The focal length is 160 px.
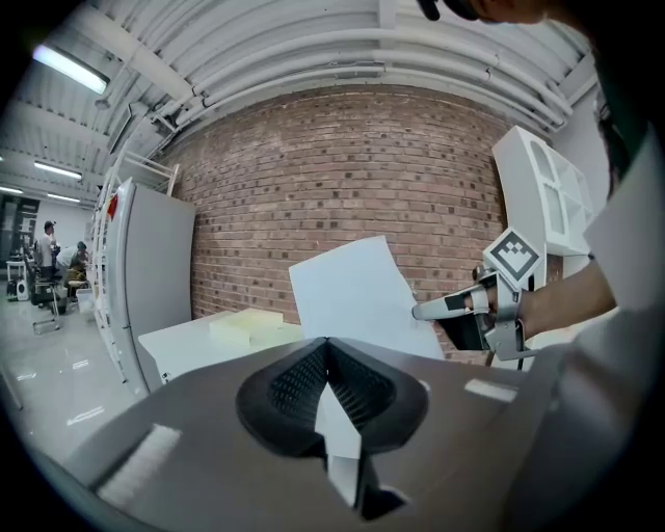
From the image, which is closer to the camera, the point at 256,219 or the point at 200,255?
the point at 256,219

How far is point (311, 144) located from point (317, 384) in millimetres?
1175

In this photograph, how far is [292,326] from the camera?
0.84m

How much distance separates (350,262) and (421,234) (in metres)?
0.68

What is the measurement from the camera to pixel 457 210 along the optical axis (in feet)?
2.39

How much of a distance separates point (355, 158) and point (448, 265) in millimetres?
813

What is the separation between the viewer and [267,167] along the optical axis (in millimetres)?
927

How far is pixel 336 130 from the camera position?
0.85m

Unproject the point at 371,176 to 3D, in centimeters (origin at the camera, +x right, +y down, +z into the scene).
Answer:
(23.1, -50.6, 81.3)

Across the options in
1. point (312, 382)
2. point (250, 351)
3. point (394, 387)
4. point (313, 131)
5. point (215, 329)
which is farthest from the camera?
point (313, 131)

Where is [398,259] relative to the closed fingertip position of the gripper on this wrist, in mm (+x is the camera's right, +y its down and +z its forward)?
(347, -80, 676)

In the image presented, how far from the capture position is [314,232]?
2.836 feet

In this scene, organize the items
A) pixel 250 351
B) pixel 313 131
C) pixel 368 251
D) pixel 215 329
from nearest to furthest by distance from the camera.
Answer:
pixel 368 251 → pixel 250 351 → pixel 215 329 → pixel 313 131

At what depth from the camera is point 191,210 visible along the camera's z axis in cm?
93.2

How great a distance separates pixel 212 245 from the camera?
100.1cm

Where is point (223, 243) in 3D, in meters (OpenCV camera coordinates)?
(-0.757, -0.147, 0.980)

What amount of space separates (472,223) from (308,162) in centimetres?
105.7

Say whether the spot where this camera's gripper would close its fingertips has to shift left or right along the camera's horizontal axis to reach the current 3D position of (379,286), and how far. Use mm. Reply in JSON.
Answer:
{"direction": "right", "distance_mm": 74}

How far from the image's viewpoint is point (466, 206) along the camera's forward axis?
71.8cm

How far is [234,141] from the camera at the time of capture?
3.275ft

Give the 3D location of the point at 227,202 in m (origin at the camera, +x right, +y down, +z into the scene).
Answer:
(-0.762, -0.458, 0.983)

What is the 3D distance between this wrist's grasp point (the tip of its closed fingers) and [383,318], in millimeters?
143

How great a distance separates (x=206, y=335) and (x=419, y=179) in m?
1.40

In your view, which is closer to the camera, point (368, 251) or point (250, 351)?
point (368, 251)

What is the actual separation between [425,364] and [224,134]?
6.168 ft

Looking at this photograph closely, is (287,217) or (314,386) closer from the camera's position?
(314,386)

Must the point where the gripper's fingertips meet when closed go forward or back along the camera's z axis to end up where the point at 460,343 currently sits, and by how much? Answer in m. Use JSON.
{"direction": "forward", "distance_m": 0.072}
